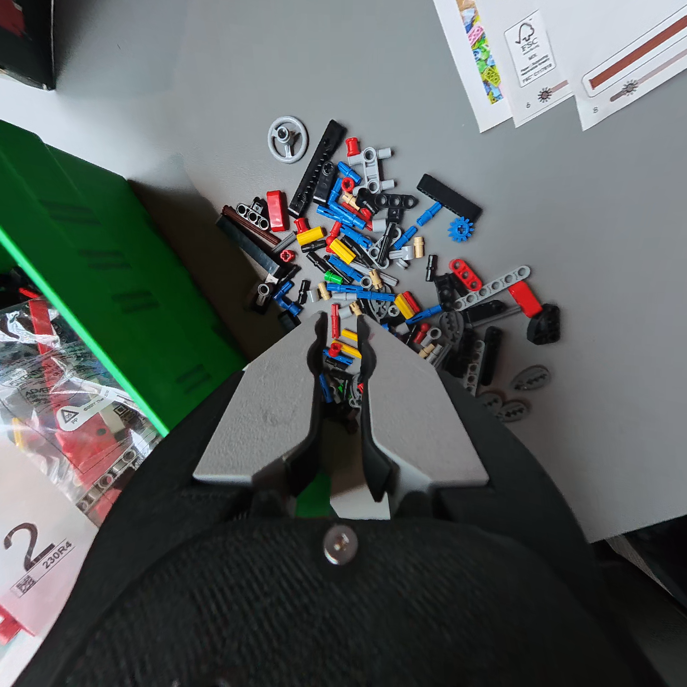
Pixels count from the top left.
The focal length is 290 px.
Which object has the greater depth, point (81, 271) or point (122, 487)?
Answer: point (122, 487)
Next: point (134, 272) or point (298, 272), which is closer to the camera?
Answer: point (134, 272)
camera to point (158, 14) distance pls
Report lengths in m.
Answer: 0.160 m
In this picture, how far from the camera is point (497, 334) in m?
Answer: 0.182 m
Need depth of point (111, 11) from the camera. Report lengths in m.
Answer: 0.162 m
